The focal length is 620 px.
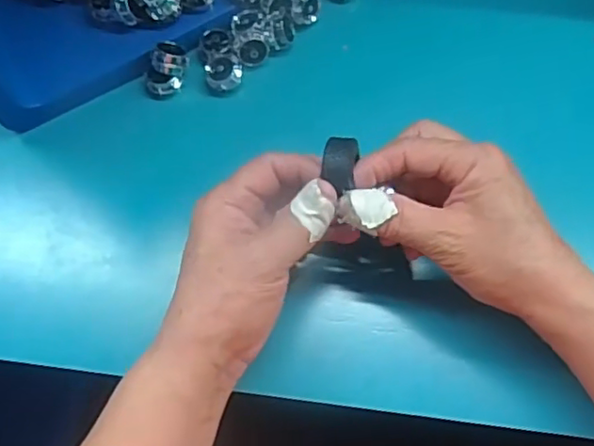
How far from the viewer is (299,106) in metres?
0.439

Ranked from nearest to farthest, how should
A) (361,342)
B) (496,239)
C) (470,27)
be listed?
(496,239), (361,342), (470,27)

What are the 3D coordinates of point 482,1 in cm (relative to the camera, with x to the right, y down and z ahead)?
(14.4, -17.2, 46.4)

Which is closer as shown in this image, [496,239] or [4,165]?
[496,239]

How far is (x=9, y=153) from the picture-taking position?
0.411 meters

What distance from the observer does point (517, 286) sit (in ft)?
0.949

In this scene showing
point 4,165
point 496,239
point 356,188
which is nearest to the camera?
point 496,239

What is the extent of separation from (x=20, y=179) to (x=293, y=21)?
0.211m

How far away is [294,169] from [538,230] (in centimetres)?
12.8

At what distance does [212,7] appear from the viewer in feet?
1.409

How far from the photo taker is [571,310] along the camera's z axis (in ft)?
0.935

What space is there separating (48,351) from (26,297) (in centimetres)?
3.5

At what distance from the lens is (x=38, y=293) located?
36.7 cm

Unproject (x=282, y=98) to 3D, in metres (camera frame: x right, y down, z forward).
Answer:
(-0.010, -0.089, 0.437)

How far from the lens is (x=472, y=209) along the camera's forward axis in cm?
29.6

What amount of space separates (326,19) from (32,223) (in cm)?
24.2

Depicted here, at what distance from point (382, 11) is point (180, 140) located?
0.589ft

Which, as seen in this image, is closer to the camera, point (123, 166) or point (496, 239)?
point (496, 239)

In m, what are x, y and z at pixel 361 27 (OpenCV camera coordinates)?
(0.047, -0.144, 0.447)

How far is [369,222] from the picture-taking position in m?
0.306

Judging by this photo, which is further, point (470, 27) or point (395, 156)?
point (470, 27)

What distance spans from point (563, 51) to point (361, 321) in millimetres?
250

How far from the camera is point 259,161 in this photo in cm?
33.4
